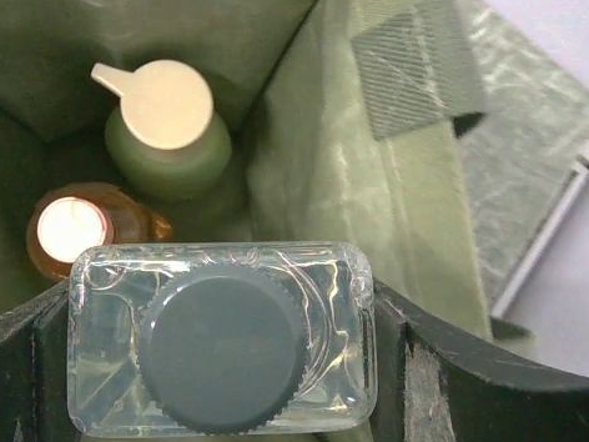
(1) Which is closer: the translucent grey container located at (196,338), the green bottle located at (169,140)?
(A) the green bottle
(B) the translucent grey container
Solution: (B) the translucent grey container
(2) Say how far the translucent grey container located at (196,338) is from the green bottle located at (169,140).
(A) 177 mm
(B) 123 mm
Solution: (A) 177 mm
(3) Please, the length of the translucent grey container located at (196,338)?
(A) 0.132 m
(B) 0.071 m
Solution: (B) 0.071 m
